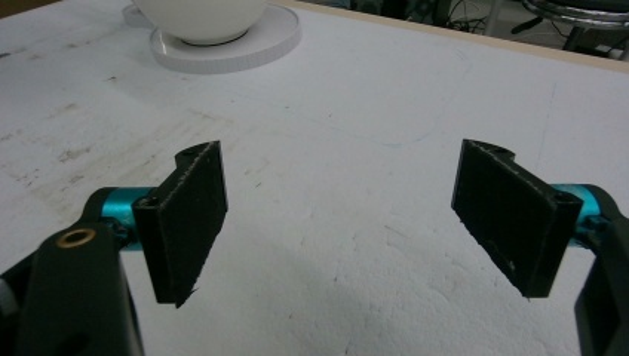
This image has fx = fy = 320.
Pick the farther one: the surface at <229, 46> or the surface at <453, 335>.
The surface at <229, 46>
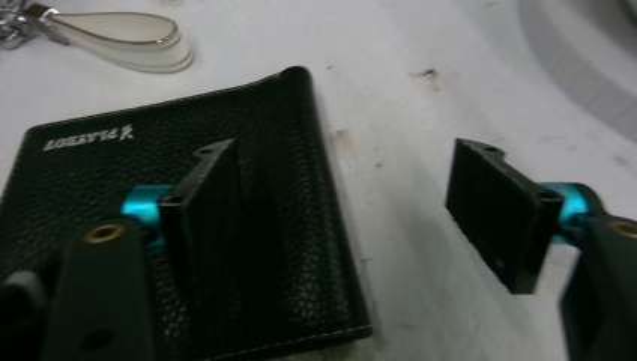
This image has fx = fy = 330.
Pick the farther one: the surface at <583, 200> or the surface at <610, 91>.
The surface at <610, 91>
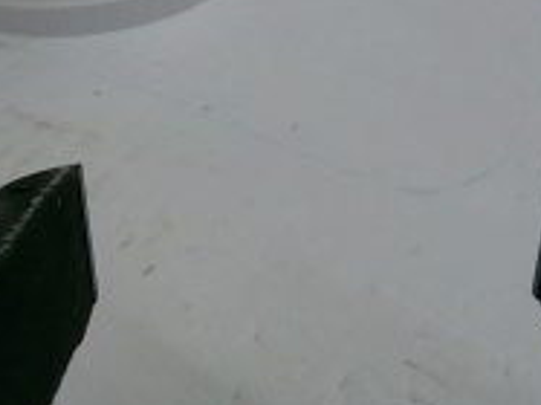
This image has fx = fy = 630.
Pick the farther one: the surface at <507, 365> or the surface at <293, 4>.
The surface at <293, 4>
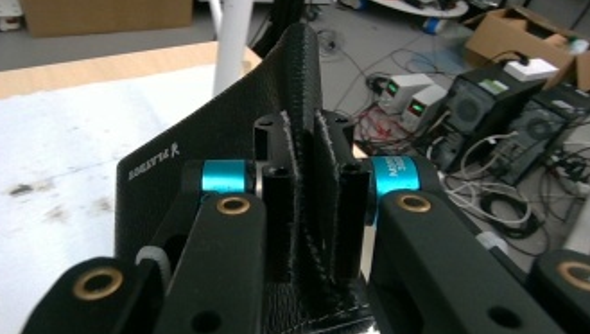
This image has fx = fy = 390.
Pick the farther one: the surface at <45, 140> or the surface at <198, 17>.
The surface at <198, 17>
